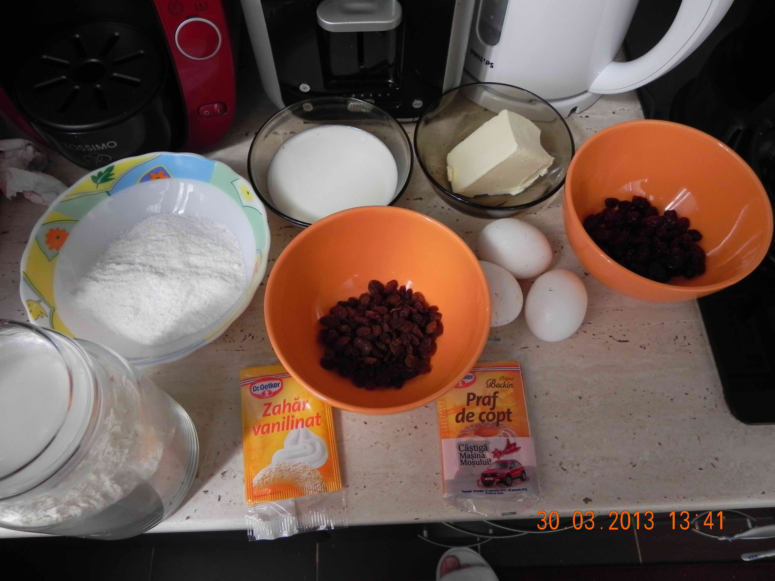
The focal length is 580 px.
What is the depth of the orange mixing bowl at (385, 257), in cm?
40.8
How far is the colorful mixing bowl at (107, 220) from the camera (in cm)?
42.8
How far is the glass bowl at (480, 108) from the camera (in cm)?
48.6
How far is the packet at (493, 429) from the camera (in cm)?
40.8
